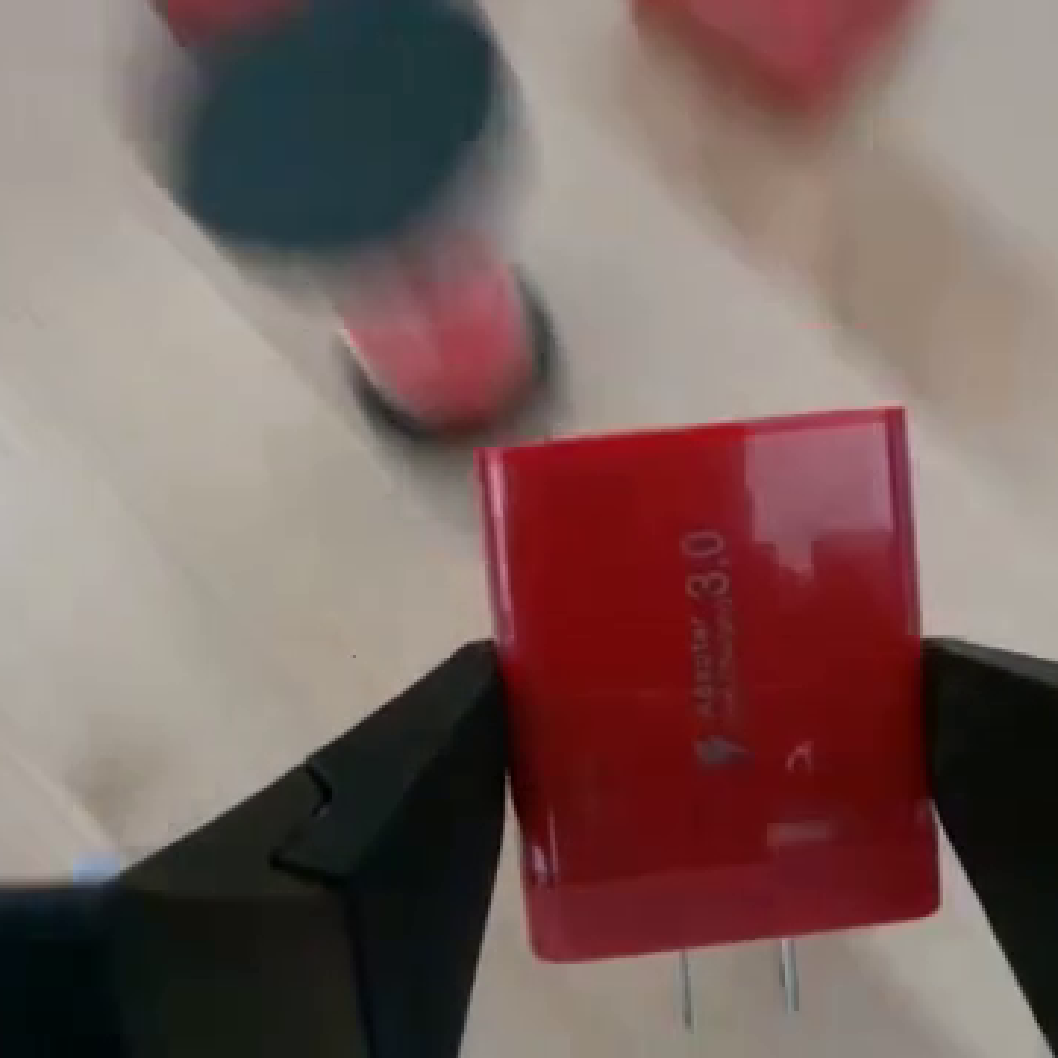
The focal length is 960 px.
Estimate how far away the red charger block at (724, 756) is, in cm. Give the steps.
Physical span ≈ 5.4 cm
Endpoints: (689, 427), (745, 942)
Span in pixels = √((745 − 689)² + (942 − 427)²) = 518 px
Distance = focal length × physical span / span in pixels = 960 × 5.4 / 518 = 10.0 cm
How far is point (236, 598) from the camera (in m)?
0.208
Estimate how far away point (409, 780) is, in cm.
7.2
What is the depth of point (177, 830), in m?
0.199
